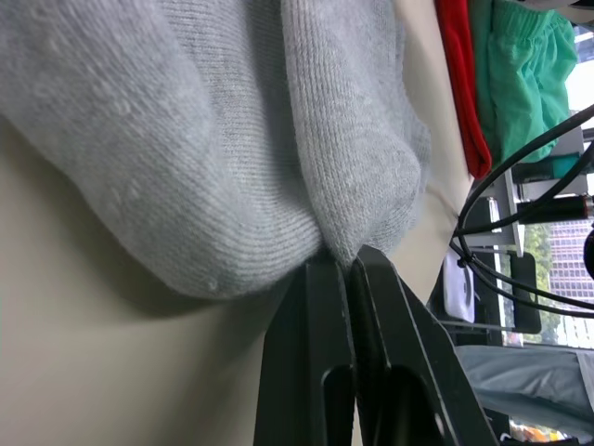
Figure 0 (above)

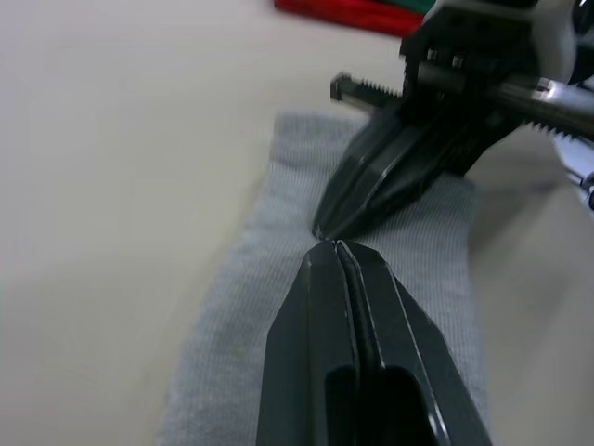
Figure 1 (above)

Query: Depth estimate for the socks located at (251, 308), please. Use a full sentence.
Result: In camera coordinates, the socks located at (251, 308) have a depth of 4.3 in.
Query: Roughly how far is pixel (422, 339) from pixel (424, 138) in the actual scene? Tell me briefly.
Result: The distance separating pixel (422, 339) and pixel (424, 138) is roughly 3.5 in.
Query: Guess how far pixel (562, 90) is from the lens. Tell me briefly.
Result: Pixel (562, 90) has a depth from the camera of 4.6 in.
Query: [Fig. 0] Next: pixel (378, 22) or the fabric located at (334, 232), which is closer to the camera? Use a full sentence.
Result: Of pixel (378, 22) and the fabric located at (334, 232), nearest the camera position is the fabric located at (334, 232).
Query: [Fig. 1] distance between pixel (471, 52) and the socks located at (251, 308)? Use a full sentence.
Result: distance from pixel (471, 52) to the socks located at (251, 308) is roughly 4.5 in
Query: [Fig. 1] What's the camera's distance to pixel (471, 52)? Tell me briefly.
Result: Pixel (471, 52) appears at a camera distance of 5.0 in.
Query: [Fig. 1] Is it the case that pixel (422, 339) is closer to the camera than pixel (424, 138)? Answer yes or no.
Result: yes
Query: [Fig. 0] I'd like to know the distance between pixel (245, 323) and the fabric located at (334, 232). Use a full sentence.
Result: The distance separating pixel (245, 323) and the fabric located at (334, 232) is roughly 1.2 in.
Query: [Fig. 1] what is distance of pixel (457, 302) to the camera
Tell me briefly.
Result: The distance between the lens and pixel (457, 302) is 4.7 in.
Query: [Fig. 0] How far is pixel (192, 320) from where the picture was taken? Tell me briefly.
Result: The camera is separated from pixel (192, 320) by 2.9 in.
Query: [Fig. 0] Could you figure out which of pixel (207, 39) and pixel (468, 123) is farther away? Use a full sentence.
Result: Looking at pixel (207, 39) and pixel (468, 123), the one further back is pixel (468, 123).
